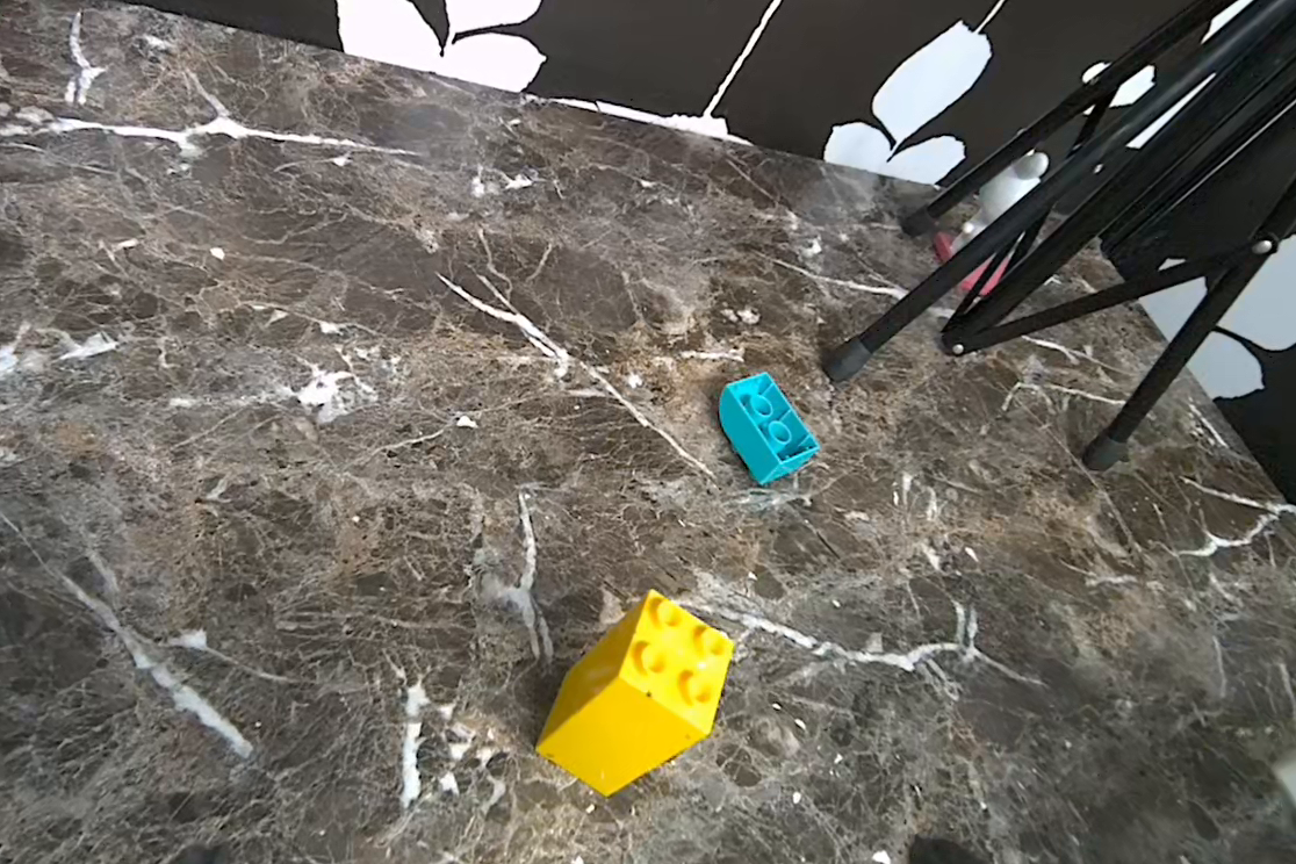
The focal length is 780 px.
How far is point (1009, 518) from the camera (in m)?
0.463
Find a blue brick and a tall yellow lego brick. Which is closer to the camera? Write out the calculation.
Blue brick: pixel (774, 440), depth ≈ 39.2 cm
Tall yellow lego brick: pixel (641, 692), depth ≈ 23.0 cm
Depths: 23.0 < 39.2
Answer: tall yellow lego brick
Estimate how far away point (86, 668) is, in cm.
25.0
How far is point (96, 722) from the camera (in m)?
0.243
